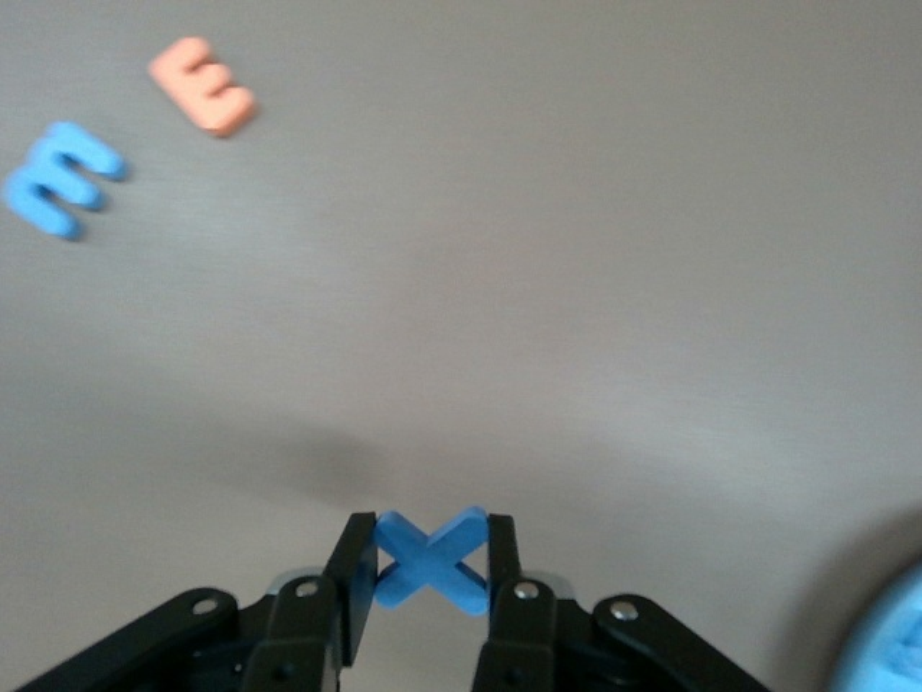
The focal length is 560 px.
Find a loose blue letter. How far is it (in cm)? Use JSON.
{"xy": [61, 178], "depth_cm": 19.5}
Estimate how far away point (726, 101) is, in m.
0.24
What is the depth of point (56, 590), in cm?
20.3
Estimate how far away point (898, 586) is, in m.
0.24
